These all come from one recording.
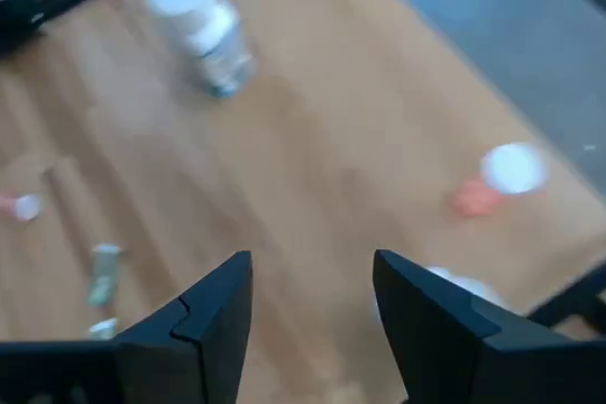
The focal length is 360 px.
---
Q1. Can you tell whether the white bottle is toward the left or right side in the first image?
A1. Left.

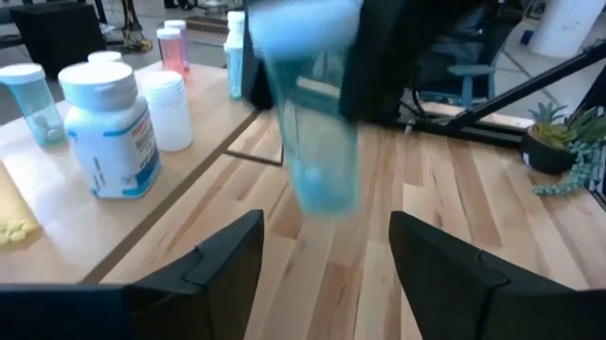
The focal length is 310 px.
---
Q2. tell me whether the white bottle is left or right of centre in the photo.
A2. Left.

